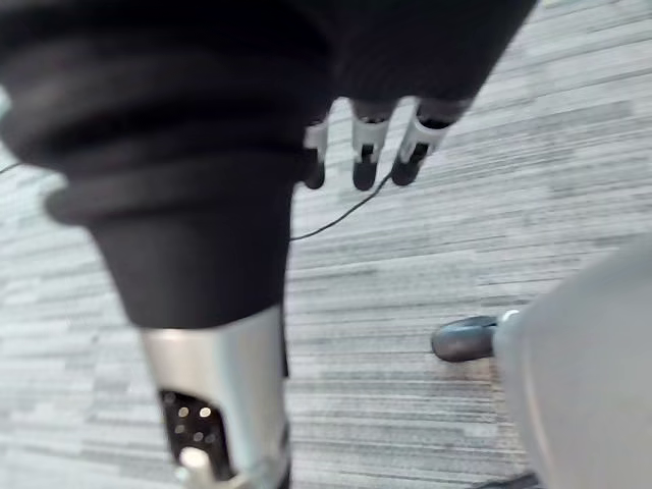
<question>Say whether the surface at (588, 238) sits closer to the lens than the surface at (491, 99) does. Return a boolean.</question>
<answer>true</answer>
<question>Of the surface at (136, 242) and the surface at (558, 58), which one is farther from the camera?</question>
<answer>the surface at (558, 58)</answer>
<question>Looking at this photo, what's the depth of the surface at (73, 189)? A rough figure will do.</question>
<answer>approx. 46 millimeters</answer>
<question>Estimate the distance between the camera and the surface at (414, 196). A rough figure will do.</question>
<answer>approx. 590 millimeters</answer>
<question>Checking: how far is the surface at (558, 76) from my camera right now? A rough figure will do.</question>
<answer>approx. 553 millimeters</answer>
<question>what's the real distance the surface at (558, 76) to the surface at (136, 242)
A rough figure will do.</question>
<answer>approx. 763 millimeters</answer>
